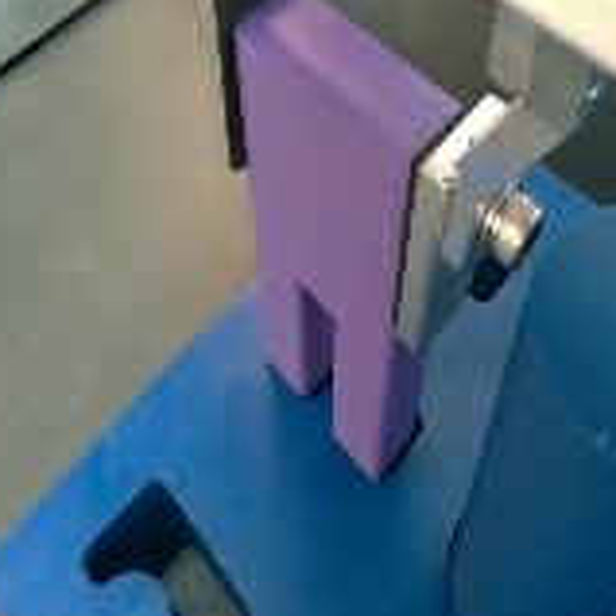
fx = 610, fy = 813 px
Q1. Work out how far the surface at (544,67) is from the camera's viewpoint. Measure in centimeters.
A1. 9.5

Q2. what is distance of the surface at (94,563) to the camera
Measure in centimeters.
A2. 19.5

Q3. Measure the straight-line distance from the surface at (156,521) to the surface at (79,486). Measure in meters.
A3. 0.029

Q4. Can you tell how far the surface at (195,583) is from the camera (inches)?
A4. 9.1

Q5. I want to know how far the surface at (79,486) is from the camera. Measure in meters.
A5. 0.200

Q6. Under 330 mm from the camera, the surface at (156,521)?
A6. Yes.

